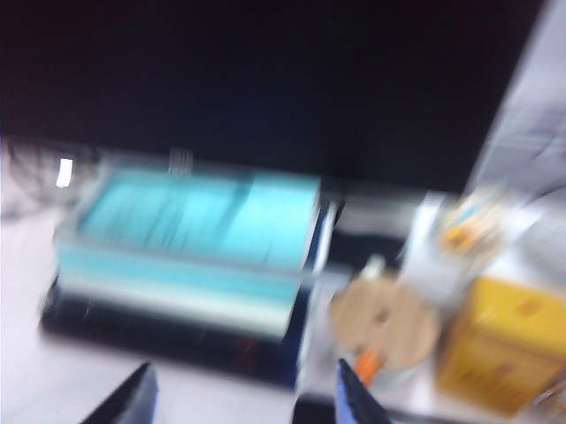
**Question:** I'm trying to tell which is farther from the camera, the point at (x=139, y=185) or the point at (x=339, y=314).
**Answer:** the point at (x=139, y=185)

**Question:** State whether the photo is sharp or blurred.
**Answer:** blurred

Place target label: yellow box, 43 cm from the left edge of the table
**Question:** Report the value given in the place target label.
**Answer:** The place target label gives 43 cm.

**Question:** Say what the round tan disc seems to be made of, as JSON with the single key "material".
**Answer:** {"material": "wood"}

**Question:** Which of these is closer to the viewer: the point at (x=482, y=61) or the spot @ (x=384, y=323)?
**Answer:** the point at (x=482, y=61)

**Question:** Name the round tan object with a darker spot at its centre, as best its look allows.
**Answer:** a round wooden-looking lid

